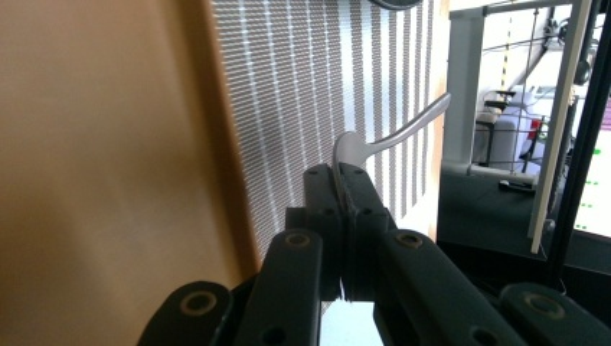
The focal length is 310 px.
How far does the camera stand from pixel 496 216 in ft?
6.77

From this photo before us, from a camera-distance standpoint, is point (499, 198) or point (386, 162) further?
point (499, 198)

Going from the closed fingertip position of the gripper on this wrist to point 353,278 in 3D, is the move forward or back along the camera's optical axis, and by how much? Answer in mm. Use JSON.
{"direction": "back", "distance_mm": 30}

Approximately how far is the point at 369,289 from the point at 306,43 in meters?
0.11

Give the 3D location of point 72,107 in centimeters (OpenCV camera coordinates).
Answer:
(-5.6, -1.6, 7.6)

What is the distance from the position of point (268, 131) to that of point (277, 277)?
81 millimetres

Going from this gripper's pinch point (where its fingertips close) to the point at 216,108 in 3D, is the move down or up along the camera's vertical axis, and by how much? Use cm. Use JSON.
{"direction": "up", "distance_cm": 2.8}

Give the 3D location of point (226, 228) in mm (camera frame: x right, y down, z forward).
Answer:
(-30, 21, 119)

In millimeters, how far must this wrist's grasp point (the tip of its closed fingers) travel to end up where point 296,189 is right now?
44

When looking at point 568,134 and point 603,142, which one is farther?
point 568,134

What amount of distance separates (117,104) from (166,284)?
6.0cm

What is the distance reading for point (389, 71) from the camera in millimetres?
206

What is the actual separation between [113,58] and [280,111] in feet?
0.22

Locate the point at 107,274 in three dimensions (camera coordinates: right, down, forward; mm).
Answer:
(-57, 29, 89)

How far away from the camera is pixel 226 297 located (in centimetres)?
5.7

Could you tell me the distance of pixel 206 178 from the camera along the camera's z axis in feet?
0.35

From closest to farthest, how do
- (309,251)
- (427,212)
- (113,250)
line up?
1. (309,251)
2. (113,250)
3. (427,212)

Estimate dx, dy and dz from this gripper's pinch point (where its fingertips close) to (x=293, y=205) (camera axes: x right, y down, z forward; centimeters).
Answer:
(-1.5, 0.9, 4.1)

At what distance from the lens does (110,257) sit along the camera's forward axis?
0.09 meters

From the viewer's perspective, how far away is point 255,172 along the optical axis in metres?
0.13

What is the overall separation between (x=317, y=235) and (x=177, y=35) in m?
0.07

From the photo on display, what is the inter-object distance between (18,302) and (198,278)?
0.05 m

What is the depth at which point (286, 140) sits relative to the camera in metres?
0.14

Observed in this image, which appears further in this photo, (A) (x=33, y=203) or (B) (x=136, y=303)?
(B) (x=136, y=303)

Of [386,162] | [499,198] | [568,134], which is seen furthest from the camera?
[499,198]

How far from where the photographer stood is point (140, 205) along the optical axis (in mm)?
93

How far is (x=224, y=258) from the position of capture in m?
0.12
